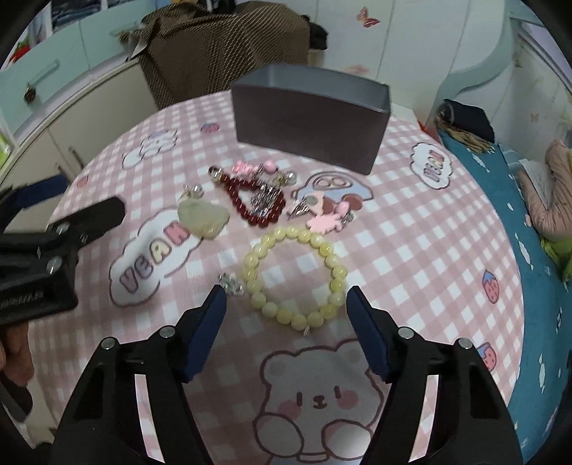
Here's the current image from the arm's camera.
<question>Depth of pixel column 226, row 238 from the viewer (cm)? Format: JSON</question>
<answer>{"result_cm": 15.4}</answer>
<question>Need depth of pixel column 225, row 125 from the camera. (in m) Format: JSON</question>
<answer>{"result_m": 0.239}</answer>
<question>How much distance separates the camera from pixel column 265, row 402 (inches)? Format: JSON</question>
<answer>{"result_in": 3.8}</answer>
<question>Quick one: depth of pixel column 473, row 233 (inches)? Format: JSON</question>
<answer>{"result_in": 6.3}</answer>
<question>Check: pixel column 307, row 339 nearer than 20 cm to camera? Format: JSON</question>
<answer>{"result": true}</answer>
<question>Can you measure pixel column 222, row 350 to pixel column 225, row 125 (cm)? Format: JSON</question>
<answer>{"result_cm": 23.8}</answer>
